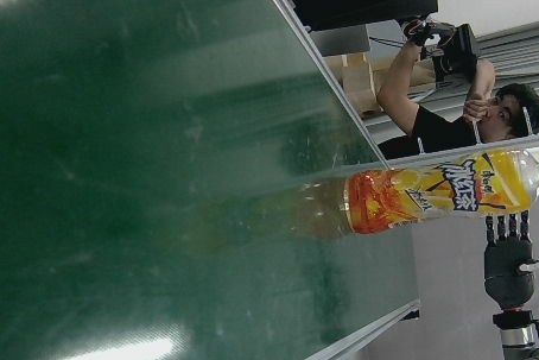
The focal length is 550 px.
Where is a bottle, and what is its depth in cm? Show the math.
Location: (489, 182)
Opposite edges: (454, 160), (461, 214)
Apparent size = √((461 − 454)² + (214 − 160)²) = 54 px
Real size ≈ 5.7 cm
Distance = focal length × real size / apparent size = 550 × 5.7 / 54 = 58.1 cm
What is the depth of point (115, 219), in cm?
16.9
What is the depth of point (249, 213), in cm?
28.5
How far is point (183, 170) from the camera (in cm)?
21.7
